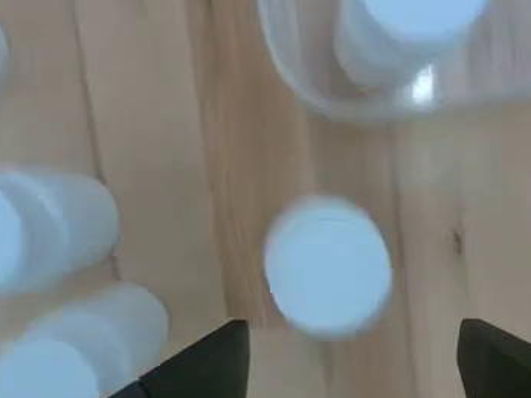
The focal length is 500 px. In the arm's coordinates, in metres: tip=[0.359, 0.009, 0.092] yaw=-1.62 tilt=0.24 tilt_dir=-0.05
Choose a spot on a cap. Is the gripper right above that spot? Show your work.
Cap: at (328, 259)
Going straight down, the gripper lands at: (343, 304)
Error right in the picture: about -0.005 m
Error up in the picture: about 0.013 m
Picture right, in the arm's axes = (cos(yaw), sin(yaw)) = (cos(-1.62), sin(-1.62)) = (-0.049, -0.999)
Picture up, in the arm's axes = (-sin(yaw), cos(yaw)) = (0.999, -0.049)
Move = error right * picture right + error up * picture up = -0.005 * (-0.049, -0.999) + 0.013 * (0.999, -0.049) = (0.013, 0.004) m
Target = tip + move = (0.359, 0.009) + (0.013, 0.004) = (0.372, 0.013) m
Length of the move = sqrt(0.013^2 + 0.004^2) = 0.014 m
Lined up (within 0.02 m)? 0.014 < 0.02, so yes
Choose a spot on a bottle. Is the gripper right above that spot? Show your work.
Bottle: at (3, 229)
Going straight down, the gripper lands at: (343, 304)
Error right in the picture: about -0.096 m
Error up in the picture: about 0.021 m
Picture right, in the arm's axes = (cos(yaw), sin(yaw)) = (cos(-1.62), sin(-1.62)) = (-0.049, -0.999)
Picture up, in the arm's axes = (-sin(yaw), cos(yaw)) = (0.999, -0.049)
Move = error right * picture right + error up * picture up = -0.096 * (-0.049, -0.999) + 0.021 * (0.999, -0.049) = (0.026, 0.095) m
Target = tip + move = (0.359, 0.009) + (0.026, 0.095) = (0.385, 0.104) m
Length of the move = sqrt(0.026^2 + 0.095^2) = 0.098 m
Lined up (within 0.02 m)? 0.098 >= 0.02, so no
